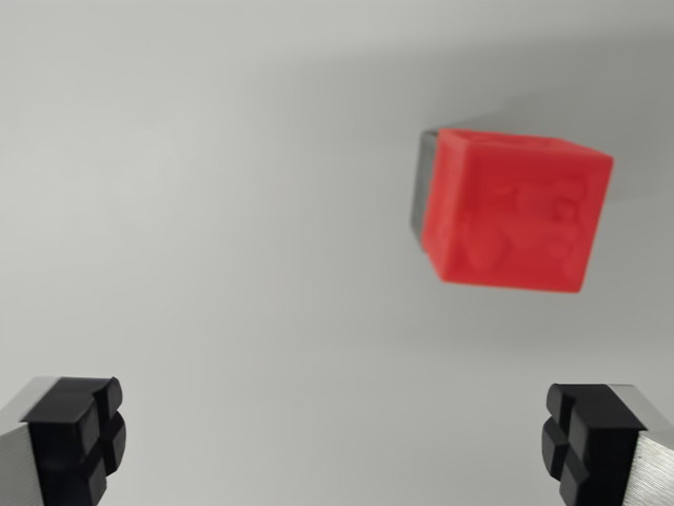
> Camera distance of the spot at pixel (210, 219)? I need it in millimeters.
310
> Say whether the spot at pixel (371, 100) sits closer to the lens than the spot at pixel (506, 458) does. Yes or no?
Yes
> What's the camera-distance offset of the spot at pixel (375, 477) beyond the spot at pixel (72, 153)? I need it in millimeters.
62
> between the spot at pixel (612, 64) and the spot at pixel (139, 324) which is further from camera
spot at pixel (139, 324)
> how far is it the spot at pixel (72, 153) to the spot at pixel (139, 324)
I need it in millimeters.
107
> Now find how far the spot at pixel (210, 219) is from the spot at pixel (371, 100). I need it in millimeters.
114
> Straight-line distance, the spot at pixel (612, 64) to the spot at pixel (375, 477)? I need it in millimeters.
289
